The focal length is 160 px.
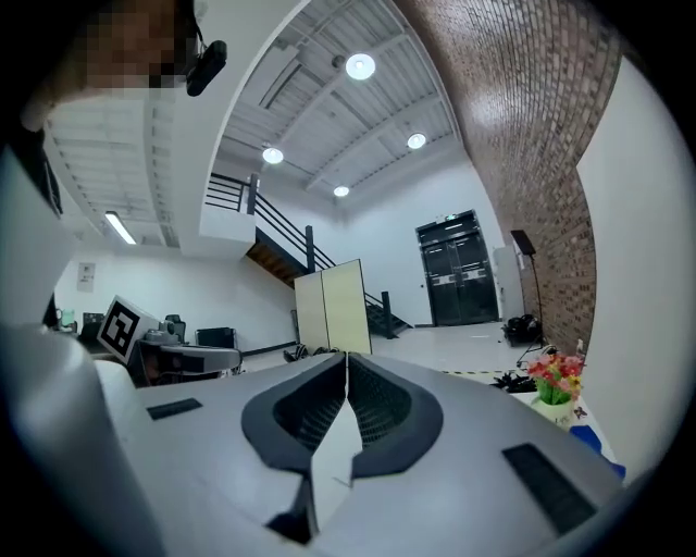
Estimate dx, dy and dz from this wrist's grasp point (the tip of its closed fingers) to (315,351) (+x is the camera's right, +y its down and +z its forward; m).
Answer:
(-0.595, 1.419, 2.782)

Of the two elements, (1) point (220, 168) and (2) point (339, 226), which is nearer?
(1) point (220, 168)

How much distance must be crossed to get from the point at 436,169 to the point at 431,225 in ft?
6.861

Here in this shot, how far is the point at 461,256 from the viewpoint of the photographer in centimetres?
433.5

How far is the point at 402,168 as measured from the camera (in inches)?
209.56

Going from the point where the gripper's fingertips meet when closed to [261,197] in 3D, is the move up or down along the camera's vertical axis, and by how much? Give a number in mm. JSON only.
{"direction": "up", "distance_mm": 1901}

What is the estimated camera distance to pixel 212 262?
11.130 feet

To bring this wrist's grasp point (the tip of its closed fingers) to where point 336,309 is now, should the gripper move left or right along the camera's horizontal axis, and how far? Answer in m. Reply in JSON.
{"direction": "left", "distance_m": 0.192}

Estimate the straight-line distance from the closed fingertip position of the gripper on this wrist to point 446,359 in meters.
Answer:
3.075

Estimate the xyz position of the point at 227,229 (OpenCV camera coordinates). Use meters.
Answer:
(-2.255, -0.847, 2.619)

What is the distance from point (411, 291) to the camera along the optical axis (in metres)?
5.256

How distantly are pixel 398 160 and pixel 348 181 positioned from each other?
219.0cm

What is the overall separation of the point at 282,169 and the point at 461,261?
6.786 m

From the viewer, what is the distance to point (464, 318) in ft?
13.654

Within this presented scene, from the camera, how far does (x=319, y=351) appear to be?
9.322ft

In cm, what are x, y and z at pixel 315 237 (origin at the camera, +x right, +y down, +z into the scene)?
(-116.8, -133.1, 584.6)

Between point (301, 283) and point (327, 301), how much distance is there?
860 mm

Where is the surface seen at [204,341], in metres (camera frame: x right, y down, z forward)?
(-2.987, 1.404, 2.637)

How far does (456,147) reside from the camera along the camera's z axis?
408.2 cm

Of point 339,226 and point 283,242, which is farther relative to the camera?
point 339,226

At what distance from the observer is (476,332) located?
323.6 centimetres

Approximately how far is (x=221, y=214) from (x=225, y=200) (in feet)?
2.544

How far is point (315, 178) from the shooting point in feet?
18.522

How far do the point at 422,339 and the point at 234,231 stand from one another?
4781 mm

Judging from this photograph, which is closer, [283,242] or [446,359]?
[446,359]

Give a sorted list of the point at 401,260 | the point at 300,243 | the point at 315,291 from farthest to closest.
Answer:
the point at 401,260, the point at 300,243, the point at 315,291

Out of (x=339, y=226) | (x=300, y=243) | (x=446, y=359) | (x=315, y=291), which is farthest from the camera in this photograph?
(x=339, y=226)
